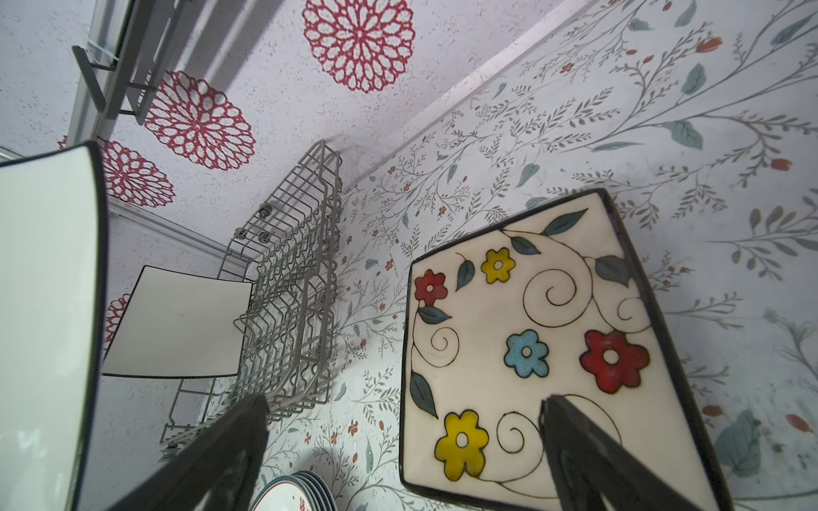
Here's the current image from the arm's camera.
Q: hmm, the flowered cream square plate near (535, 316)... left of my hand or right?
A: right
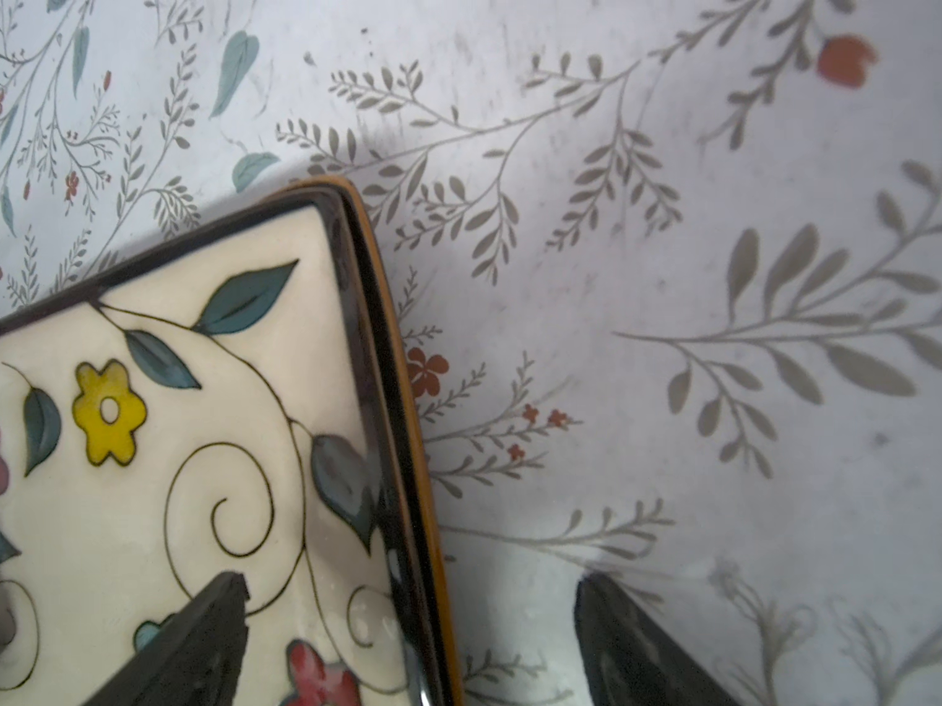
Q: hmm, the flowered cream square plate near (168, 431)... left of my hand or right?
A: left
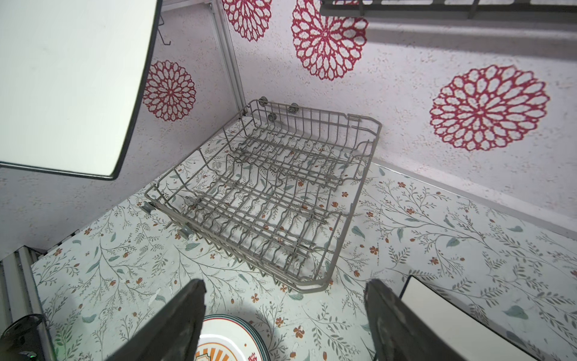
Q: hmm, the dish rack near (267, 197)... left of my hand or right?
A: left
